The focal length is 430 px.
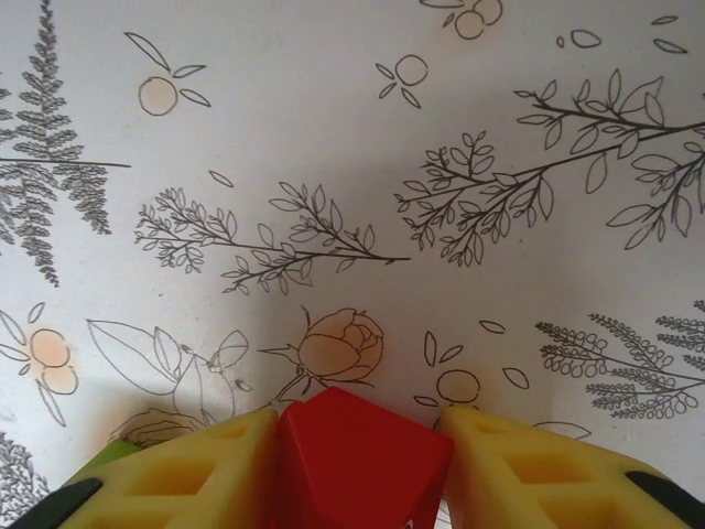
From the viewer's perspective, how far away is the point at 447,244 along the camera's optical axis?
0.086 m

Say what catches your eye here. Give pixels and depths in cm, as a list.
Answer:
- red brick (359, 463): 7.4 cm

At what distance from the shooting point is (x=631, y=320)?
83 mm

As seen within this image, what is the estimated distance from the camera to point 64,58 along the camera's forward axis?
0.295 ft

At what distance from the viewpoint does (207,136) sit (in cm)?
8.9

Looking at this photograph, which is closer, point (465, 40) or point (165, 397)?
point (465, 40)

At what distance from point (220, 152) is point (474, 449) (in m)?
0.074

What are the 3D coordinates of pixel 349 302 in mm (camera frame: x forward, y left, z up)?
(91, 1, -8)

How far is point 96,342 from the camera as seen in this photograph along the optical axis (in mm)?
102

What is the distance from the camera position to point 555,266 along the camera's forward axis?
0.273ft

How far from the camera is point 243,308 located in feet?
0.310

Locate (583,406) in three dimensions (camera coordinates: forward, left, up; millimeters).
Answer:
(87, -47, -29)

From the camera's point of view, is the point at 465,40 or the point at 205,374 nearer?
the point at 465,40

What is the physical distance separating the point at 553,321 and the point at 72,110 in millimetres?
110

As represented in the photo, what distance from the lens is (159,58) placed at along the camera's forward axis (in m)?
0.087

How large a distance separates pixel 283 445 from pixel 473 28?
86 mm

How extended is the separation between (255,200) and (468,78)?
48 mm

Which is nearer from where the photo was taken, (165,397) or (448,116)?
(448,116)
